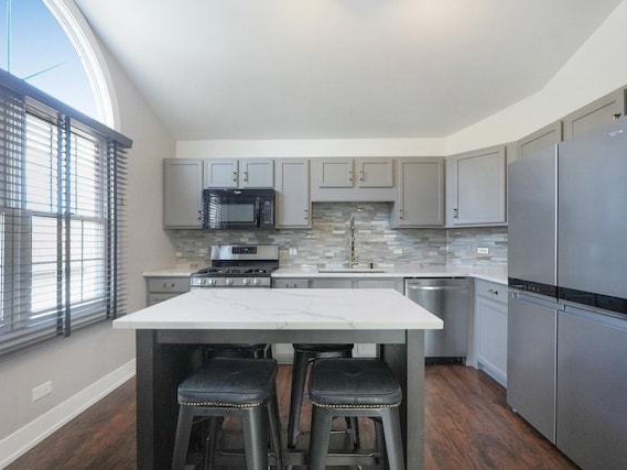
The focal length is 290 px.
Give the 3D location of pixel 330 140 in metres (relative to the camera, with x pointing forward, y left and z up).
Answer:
(3.54, -0.21, 1.14)

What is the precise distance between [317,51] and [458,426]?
300cm

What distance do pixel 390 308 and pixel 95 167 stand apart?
2511 mm

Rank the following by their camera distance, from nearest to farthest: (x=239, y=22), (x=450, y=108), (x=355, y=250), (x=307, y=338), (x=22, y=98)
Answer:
(x=307, y=338) → (x=22, y=98) → (x=239, y=22) → (x=450, y=108) → (x=355, y=250)

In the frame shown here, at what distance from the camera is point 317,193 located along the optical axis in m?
3.33

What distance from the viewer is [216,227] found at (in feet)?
10.7

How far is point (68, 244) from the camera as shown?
2.10 meters

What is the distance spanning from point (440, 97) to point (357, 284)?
2.01 m

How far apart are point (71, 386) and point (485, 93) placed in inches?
165

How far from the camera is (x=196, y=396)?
43.9 inches

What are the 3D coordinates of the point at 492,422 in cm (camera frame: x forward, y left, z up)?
(196, -121, -126)

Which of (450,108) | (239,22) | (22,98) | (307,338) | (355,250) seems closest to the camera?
(307,338)

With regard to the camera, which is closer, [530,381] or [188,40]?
[530,381]

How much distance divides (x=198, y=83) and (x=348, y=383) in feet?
9.59

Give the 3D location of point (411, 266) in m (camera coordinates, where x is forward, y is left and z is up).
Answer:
(3.47, -1.17, -0.38)

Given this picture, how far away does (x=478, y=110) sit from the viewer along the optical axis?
9.85ft

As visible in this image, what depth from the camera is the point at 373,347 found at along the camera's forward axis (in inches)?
116

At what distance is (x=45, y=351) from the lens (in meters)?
1.97

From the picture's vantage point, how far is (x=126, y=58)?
2.64m

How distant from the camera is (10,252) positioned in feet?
5.64

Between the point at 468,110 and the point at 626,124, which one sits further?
the point at 468,110

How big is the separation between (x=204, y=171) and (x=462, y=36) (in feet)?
9.03

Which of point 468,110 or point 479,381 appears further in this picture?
point 468,110
